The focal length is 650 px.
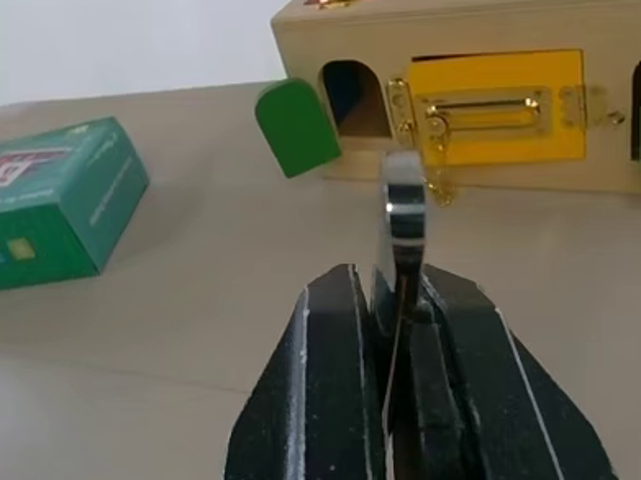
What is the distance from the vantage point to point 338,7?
42.9 cm

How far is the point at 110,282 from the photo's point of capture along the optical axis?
0.481 meters

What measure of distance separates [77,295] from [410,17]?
1.005 feet

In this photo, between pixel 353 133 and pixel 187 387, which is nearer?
pixel 187 387

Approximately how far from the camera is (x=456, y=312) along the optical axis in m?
0.076

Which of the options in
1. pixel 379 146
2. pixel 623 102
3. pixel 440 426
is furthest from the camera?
pixel 379 146

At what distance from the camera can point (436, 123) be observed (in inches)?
16.10

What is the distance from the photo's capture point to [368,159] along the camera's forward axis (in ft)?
1.587

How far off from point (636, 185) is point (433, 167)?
0.125 meters

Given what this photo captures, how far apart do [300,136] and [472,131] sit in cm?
12.2

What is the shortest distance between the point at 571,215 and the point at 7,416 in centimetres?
37.0

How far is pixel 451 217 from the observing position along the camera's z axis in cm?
43.1

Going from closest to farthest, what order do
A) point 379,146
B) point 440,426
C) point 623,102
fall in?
point 440,426 → point 623,102 → point 379,146

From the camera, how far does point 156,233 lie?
0.520 metres

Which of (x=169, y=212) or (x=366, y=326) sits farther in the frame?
(x=169, y=212)

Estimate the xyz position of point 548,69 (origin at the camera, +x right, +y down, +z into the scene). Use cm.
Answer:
(13.1, -9.8, 37.2)

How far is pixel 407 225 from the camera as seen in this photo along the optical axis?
6.9 cm

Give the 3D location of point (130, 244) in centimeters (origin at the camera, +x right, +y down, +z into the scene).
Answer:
(-15.2, 0.4, 51.6)

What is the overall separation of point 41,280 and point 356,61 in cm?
29.3

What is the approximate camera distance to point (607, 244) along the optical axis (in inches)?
14.67

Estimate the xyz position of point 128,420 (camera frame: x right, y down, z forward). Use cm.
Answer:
(-10.9, 10.3, 36.5)
